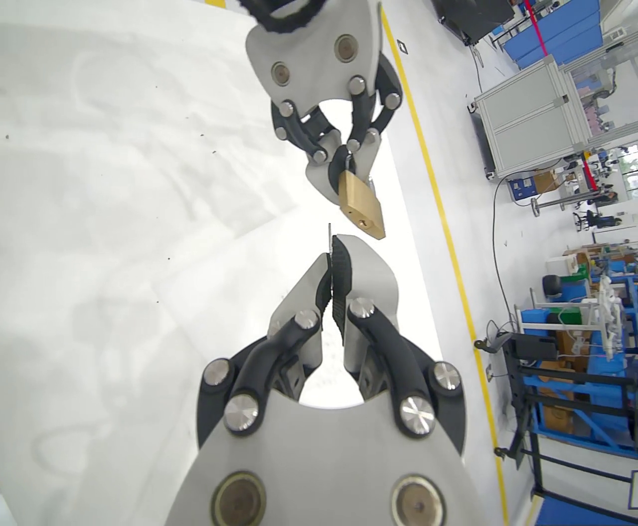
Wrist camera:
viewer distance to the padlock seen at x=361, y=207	157 millimetres
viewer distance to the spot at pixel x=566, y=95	1914 millimetres
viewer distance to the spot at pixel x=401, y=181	1665 millimetres
